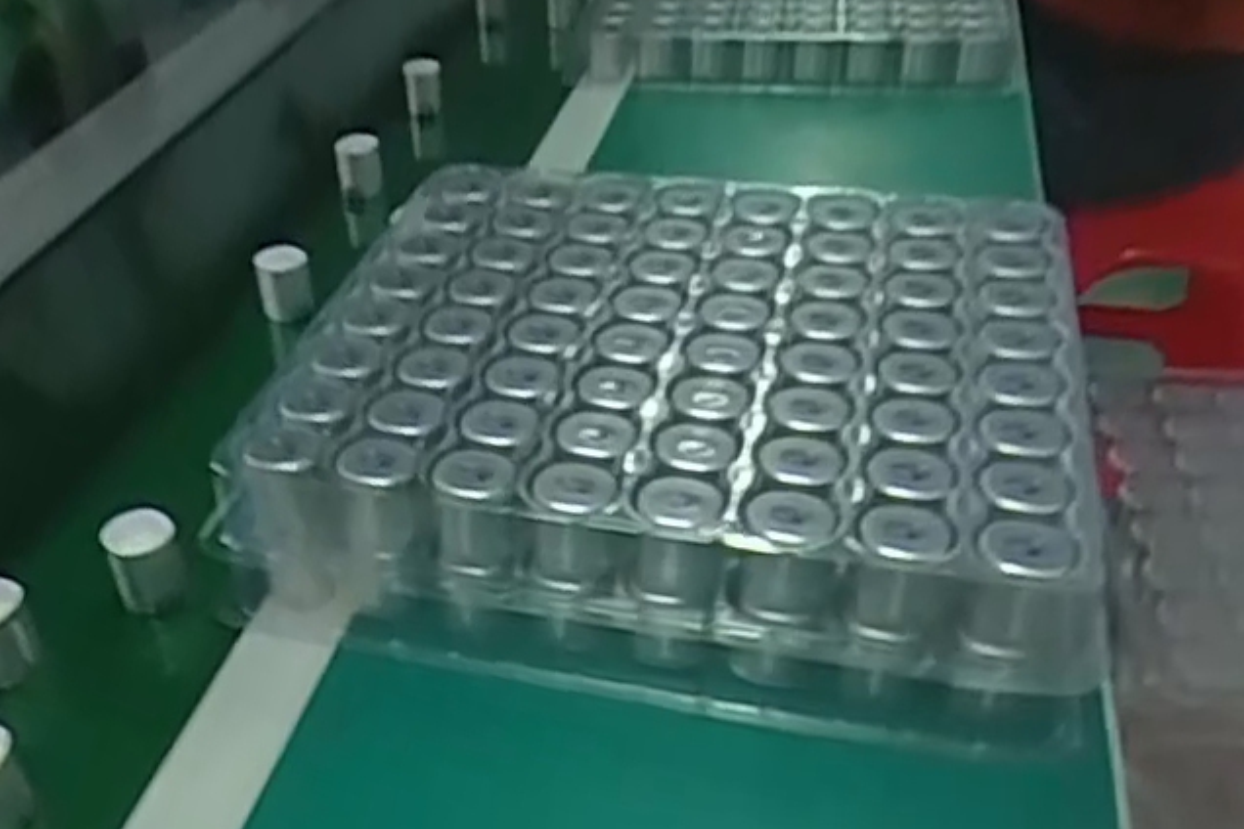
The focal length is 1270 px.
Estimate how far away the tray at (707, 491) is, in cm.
58.6
